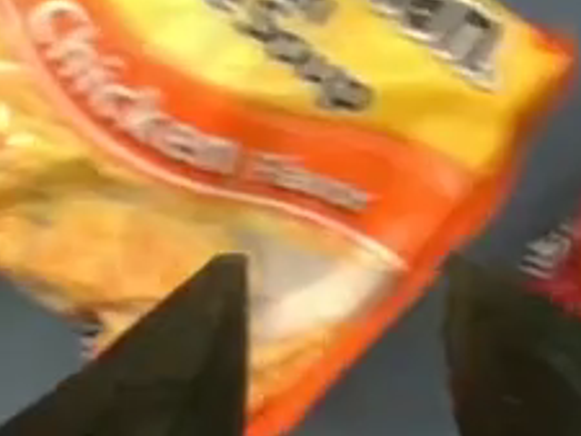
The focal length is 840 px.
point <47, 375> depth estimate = 19 cm
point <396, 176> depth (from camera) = 15 cm
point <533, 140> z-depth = 18 cm
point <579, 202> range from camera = 18 cm
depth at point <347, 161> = 15 cm
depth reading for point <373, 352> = 18 cm
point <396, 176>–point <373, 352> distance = 5 cm
